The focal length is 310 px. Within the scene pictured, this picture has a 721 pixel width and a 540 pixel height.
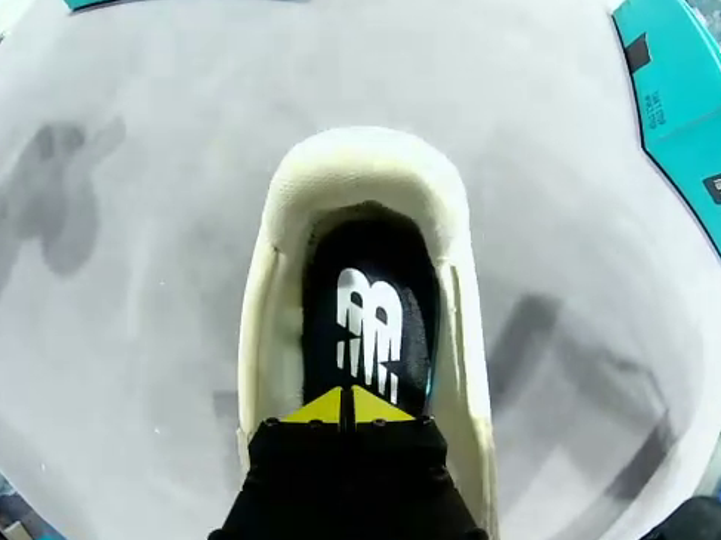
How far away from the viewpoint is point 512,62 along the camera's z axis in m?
0.196

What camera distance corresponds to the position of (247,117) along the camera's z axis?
0.173 meters

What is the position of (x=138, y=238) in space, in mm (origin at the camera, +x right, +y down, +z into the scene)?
(-139, -20, 161)

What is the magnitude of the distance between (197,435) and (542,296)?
23.8cm

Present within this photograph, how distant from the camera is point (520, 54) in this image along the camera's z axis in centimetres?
19.8

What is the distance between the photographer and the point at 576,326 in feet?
0.602

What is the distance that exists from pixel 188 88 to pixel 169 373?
0.193 m

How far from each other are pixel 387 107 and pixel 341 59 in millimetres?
51

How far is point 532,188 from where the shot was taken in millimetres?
187

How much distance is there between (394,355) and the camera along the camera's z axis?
0.129 m

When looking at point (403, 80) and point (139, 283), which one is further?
point (403, 80)

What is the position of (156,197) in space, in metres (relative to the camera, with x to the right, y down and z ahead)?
(-0.128, -0.046, 0.164)

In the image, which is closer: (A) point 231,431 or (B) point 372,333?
(B) point 372,333

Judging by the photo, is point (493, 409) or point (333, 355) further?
point (493, 409)

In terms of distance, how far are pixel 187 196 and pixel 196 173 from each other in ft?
0.049

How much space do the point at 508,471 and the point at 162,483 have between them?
0.246 metres

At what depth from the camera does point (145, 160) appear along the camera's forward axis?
16.4 centimetres

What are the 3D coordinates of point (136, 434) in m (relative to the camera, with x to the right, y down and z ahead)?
(-0.150, 0.111, 0.151)

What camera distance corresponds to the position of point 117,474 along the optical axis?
0.474 feet

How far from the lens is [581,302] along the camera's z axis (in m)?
0.185

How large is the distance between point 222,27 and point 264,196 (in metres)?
0.161
